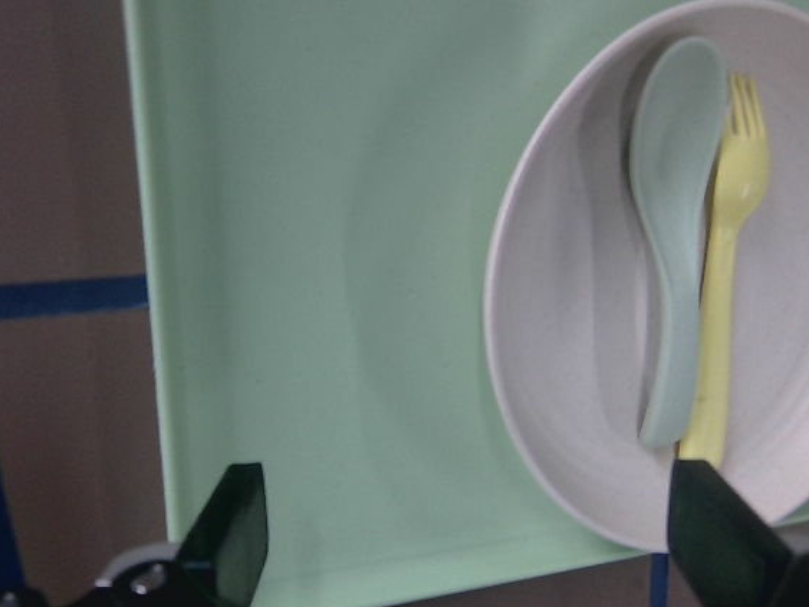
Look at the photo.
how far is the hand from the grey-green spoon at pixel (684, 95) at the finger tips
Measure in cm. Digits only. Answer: 16.7
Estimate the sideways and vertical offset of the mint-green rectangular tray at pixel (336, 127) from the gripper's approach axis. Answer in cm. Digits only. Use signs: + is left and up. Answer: [3.7, 8.6]
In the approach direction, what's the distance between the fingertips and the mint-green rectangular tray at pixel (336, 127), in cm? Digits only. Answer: 6.0
